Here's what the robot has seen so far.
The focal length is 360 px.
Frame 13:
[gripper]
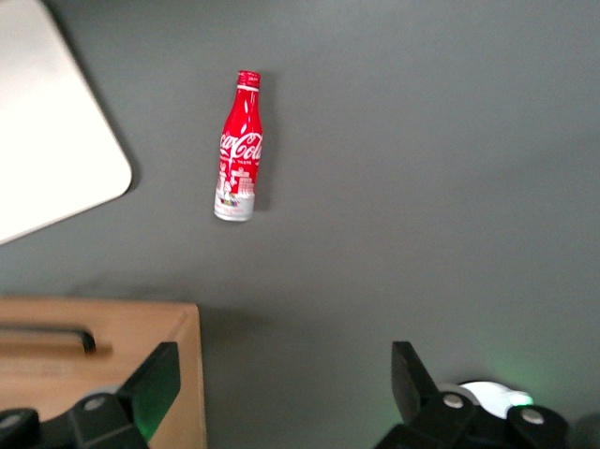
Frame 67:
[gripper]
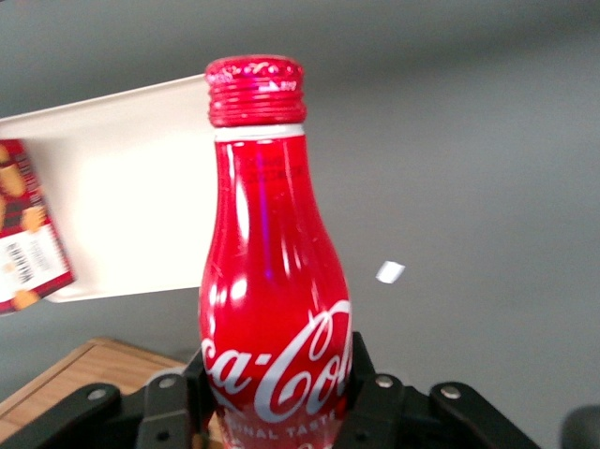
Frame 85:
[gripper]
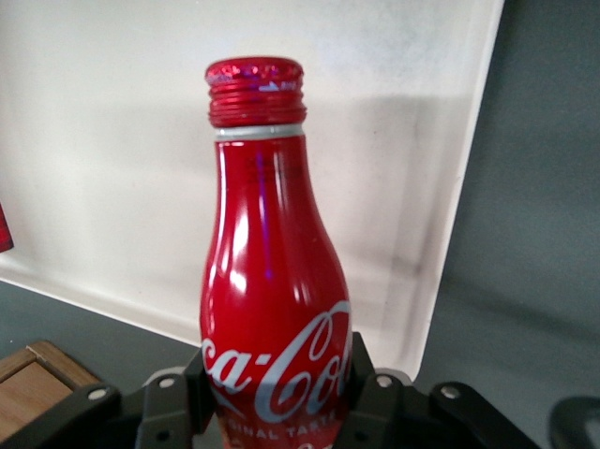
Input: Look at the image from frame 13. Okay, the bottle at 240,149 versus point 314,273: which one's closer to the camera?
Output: the bottle at 240,149
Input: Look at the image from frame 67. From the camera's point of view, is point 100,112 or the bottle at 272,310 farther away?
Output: point 100,112
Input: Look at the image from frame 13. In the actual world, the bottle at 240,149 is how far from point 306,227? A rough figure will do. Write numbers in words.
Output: fifteen centimetres
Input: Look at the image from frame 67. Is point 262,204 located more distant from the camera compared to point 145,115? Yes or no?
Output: no
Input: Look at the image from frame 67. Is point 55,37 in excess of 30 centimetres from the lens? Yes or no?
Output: yes
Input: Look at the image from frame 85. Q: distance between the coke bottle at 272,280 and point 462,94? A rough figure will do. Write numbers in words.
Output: twelve centimetres
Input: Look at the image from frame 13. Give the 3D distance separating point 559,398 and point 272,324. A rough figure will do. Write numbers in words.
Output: fifty-one centimetres
